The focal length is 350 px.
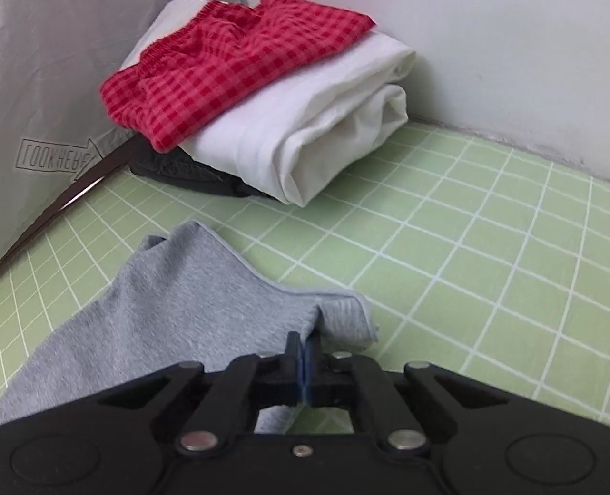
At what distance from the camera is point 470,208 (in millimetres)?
228

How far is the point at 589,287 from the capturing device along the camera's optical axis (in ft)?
0.518

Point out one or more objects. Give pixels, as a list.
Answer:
- white printed sheet [13,88]

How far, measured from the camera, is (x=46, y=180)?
0.370 metres

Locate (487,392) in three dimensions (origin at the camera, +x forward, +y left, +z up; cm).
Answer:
(7.0, -4.2, -3.3)

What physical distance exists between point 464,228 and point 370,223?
66 millimetres

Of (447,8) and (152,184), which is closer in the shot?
(447,8)

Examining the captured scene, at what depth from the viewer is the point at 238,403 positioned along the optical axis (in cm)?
6.9

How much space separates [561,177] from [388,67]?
0.172 meters

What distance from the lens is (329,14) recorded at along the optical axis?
275 mm

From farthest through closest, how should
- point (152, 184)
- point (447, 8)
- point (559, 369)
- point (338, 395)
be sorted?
1. point (152, 184)
2. point (447, 8)
3. point (559, 369)
4. point (338, 395)

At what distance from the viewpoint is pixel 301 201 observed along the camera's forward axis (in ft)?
0.813

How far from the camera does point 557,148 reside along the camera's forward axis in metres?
0.242

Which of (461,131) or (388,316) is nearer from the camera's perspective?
(388,316)

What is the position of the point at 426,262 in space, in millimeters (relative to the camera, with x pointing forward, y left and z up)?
(210, -74, -9)

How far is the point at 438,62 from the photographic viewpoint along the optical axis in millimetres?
335

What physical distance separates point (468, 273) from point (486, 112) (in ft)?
0.676

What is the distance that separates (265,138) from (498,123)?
8.82 inches
